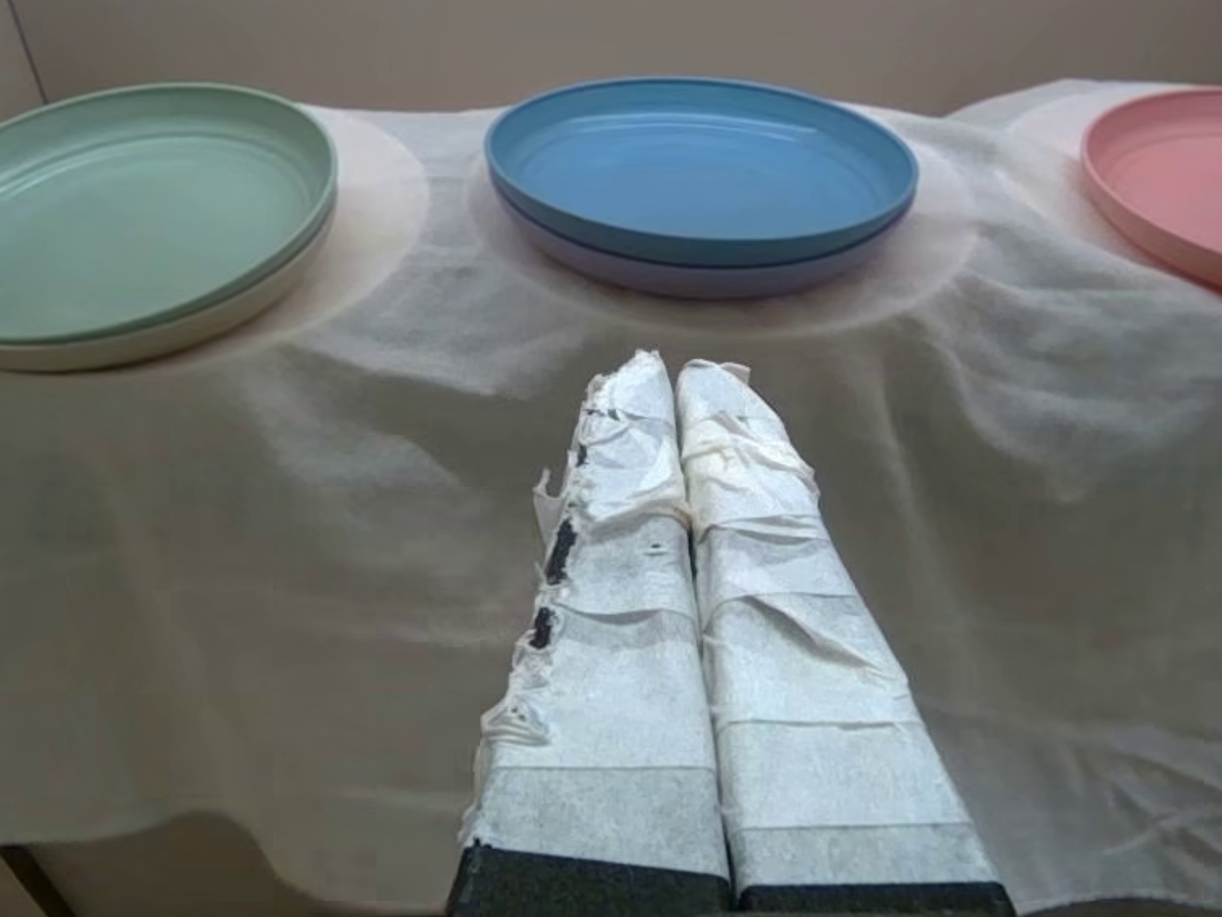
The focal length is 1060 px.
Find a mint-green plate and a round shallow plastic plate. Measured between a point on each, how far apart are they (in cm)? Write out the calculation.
Mint-green plate: pixel (134, 199), depth ≈ 48.0 cm
Round shallow plastic plate: pixel (673, 170), depth ≈ 50.8 cm
Offset in the image plane ≈ 25.0 cm
Depth offset = 50.8 − 48.0 = 2.8 cm
Total distance = √(offset in the image plane² + depth offset²) = √(25.0² + 2.8²) = 25.2 cm
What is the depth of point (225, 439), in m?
0.401
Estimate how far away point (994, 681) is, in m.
0.482
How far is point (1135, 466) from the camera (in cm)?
43.4
